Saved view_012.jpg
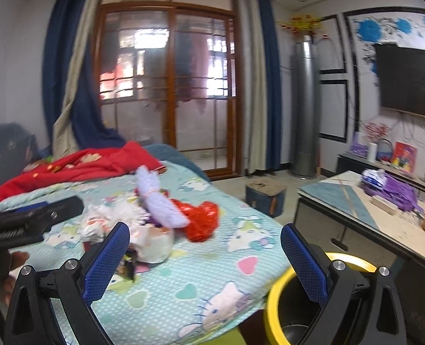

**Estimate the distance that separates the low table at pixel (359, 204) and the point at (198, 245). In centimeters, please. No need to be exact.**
78

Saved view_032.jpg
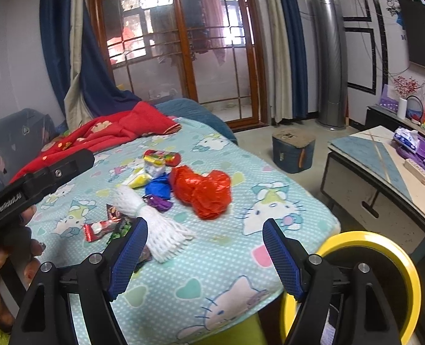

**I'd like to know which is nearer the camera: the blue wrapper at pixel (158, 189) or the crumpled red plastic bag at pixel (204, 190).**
crumpled red plastic bag

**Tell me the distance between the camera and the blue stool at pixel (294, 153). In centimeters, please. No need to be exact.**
118

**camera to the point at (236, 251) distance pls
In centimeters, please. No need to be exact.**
21

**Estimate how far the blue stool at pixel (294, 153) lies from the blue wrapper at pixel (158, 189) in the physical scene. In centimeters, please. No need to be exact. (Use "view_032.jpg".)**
109

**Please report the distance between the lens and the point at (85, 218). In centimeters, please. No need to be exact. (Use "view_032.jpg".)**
29

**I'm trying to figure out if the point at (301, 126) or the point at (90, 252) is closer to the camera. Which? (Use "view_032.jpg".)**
point at (90, 252)

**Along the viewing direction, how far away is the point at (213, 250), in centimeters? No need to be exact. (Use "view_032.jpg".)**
21

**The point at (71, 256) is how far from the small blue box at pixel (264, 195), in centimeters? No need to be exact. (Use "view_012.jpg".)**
123

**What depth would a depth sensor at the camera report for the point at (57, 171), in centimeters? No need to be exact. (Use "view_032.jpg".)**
10

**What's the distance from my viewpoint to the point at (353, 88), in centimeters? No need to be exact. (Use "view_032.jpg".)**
162

